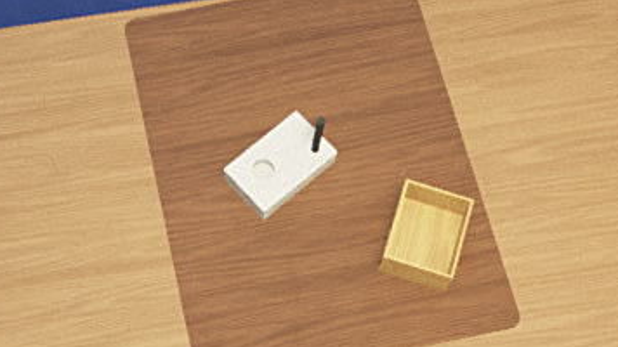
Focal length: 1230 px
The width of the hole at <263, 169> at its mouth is 2 cm.
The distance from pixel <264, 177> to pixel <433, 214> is 14 cm.
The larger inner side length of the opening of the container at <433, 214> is 6 cm.
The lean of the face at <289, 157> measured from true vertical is 90 degrees.
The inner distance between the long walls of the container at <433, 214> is 5 cm.
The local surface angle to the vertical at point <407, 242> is 90 degrees.
